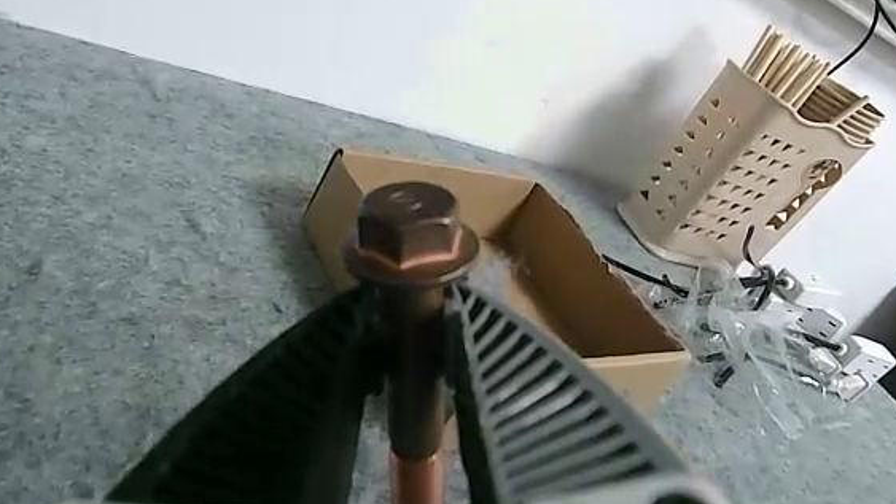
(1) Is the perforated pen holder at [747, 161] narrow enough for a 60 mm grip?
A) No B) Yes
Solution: A
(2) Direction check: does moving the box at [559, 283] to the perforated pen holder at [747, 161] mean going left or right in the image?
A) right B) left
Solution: A
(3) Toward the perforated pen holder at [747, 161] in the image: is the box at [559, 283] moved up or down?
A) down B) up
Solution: B
